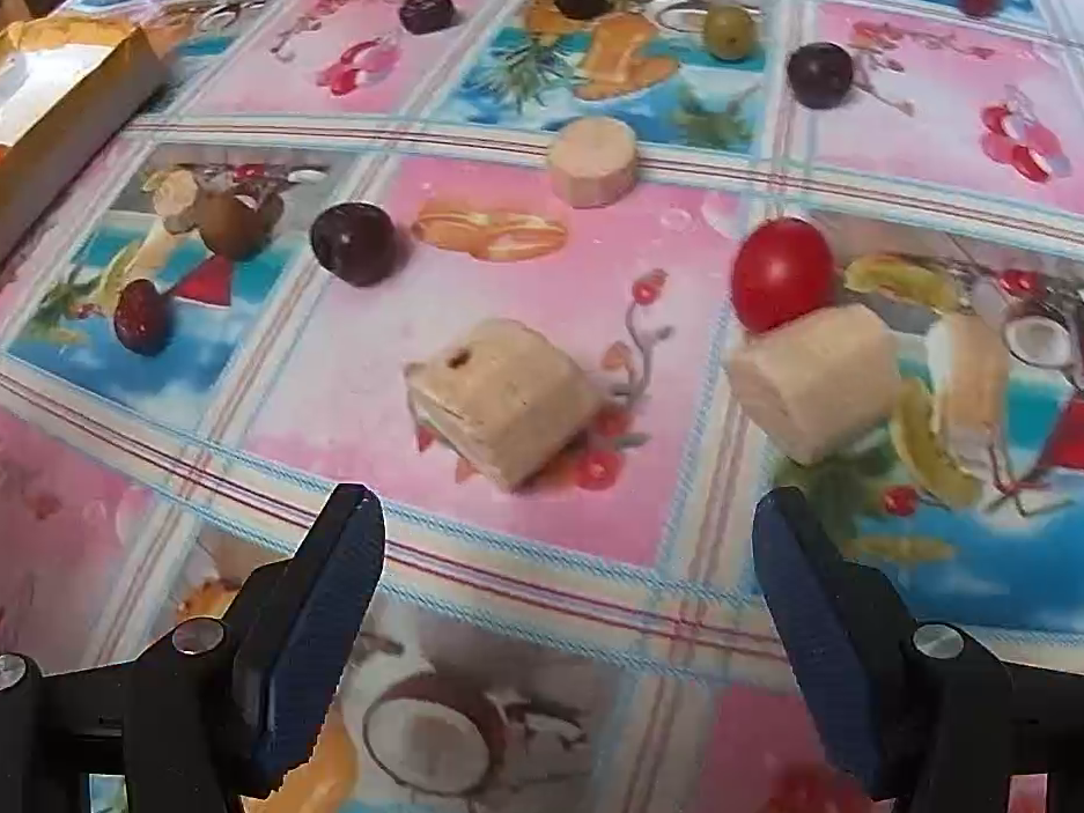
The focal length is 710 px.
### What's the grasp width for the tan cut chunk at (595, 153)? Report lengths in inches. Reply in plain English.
In reality, the tan cut chunk at (595, 153) is 1 inch wide.

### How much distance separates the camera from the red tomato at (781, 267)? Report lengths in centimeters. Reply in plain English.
The red tomato at (781, 267) appears at a camera distance of 18 centimeters.

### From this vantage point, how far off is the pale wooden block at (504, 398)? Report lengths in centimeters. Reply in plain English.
In this image, the depth of the pale wooden block at (504, 398) is roughly 16 centimeters.

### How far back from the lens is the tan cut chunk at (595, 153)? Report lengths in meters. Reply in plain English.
From the lens, the tan cut chunk at (595, 153) is about 0.23 meters away.

